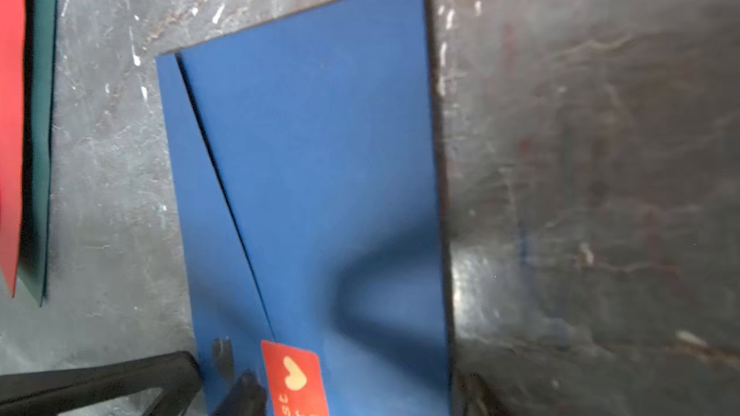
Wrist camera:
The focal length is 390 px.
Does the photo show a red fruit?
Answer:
Nope.
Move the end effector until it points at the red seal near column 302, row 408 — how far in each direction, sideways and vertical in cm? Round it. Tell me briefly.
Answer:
Jog 2 cm to the left and 4 cm down.
